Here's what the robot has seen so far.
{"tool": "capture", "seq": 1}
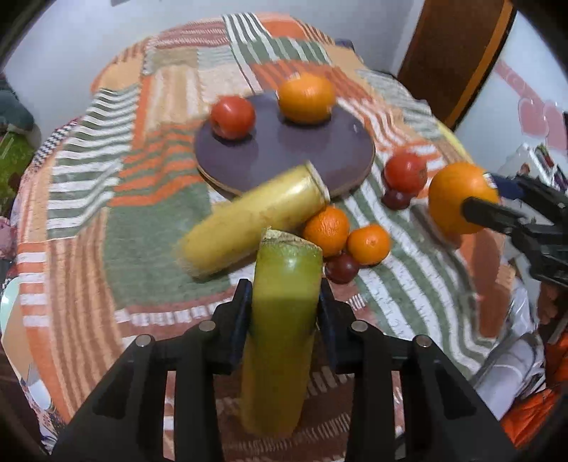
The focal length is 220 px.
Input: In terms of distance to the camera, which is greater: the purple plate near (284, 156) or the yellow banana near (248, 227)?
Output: The purple plate
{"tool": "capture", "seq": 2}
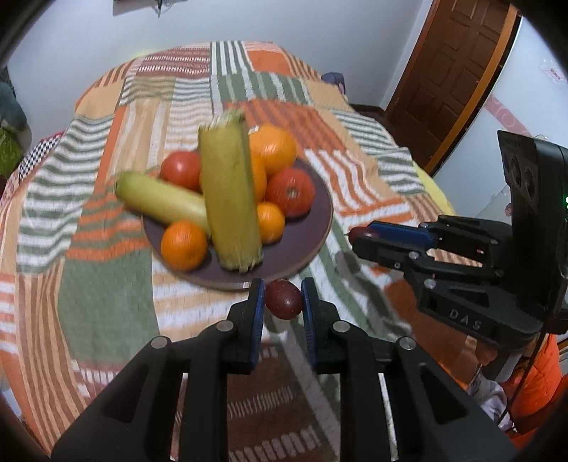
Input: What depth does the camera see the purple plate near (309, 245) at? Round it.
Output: 0.19 meters
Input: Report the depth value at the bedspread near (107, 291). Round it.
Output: 0.14 meters
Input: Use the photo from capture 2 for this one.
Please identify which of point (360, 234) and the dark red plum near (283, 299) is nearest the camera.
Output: The dark red plum near (283, 299)
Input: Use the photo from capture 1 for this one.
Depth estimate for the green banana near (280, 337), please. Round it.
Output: 0.09 meters
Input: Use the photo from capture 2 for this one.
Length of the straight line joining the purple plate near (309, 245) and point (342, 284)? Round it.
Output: 0.05 meters
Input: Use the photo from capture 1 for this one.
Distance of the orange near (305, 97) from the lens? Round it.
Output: 0.20 meters
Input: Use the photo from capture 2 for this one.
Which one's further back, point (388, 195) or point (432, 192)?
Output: Point (432, 192)
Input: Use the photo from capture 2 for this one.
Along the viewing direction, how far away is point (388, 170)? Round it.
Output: 0.31 meters
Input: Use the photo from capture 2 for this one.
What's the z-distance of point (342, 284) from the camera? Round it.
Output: 0.18 meters
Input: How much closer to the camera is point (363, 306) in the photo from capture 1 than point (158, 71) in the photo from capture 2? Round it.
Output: 0.19 meters
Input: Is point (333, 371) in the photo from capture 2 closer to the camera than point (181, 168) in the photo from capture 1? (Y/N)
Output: Y
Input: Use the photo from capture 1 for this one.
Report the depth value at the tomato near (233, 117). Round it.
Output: 0.19 meters
